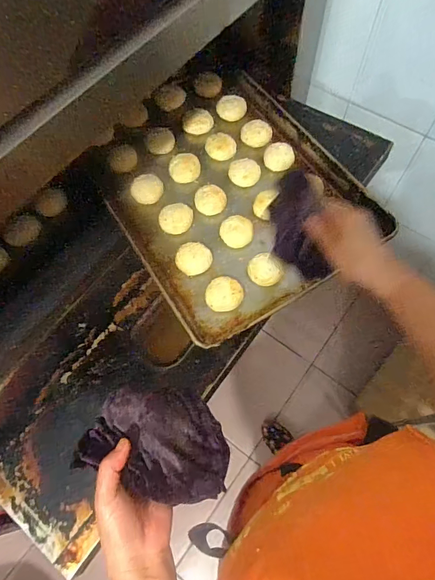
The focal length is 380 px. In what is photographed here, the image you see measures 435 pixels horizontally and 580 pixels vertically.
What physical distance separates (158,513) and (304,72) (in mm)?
1006

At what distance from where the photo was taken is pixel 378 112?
973mm

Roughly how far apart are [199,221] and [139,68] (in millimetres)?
356

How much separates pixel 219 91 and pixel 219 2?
6.25 inches

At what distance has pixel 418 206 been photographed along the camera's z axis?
111.2 cm

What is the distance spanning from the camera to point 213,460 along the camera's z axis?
40.9cm

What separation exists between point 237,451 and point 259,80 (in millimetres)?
1147

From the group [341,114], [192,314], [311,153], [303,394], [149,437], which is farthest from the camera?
[303,394]

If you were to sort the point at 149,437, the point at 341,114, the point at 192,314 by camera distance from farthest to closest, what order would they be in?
the point at 341,114
the point at 192,314
the point at 149,437

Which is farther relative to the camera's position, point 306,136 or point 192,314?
point 306,136

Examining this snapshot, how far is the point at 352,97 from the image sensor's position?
38.35 inches

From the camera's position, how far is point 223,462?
16.17 inches

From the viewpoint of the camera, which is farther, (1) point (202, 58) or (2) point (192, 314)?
(1) point (202, 58)

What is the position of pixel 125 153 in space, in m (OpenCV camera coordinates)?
(-0.188, -0.279, 0.772)

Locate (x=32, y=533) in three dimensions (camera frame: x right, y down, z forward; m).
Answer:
(-0.253, 0.333, 0.518)

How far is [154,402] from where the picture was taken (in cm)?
43.0

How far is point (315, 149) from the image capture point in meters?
0.748

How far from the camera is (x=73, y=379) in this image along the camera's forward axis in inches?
23.93

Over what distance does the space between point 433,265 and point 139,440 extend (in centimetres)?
114.8

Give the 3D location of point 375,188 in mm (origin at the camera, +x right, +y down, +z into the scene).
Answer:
(480, -309, 1149)

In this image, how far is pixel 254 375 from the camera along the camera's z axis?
148.7 centimetres

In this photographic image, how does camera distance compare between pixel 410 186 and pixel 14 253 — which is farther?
pixel 410 186

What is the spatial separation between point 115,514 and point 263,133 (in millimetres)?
716
